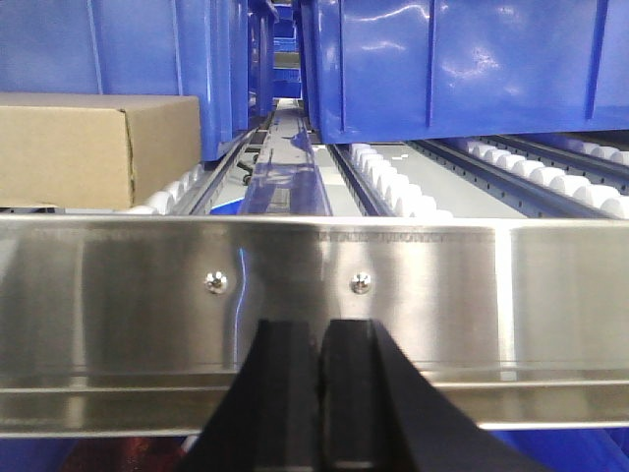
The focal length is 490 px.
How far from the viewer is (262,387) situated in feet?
0.27

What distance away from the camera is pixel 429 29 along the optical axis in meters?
0.54

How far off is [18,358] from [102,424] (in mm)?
42

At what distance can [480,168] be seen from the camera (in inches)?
20.74

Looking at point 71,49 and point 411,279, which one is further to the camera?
point 71,49

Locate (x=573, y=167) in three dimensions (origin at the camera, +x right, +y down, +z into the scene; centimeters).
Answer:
(30.7, -6.2, 58.1)

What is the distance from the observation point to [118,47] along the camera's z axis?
0.40m

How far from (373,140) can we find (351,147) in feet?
0.10

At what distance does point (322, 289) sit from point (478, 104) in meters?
0.46

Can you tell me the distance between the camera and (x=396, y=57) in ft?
1.78

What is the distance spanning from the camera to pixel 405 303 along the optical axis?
19.4cm

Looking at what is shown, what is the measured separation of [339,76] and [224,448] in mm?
521

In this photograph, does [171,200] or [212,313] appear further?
[171,200]

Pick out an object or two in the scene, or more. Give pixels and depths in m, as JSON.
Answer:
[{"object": "box", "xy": [88, 147], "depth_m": 0.259}, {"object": "lip", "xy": [491, 286], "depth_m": 0.197}]

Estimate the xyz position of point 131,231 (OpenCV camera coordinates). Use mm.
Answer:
(-69, 4, 183)

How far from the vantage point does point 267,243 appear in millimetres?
184

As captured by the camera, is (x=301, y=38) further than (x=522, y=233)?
Yes

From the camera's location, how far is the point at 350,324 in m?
0.10
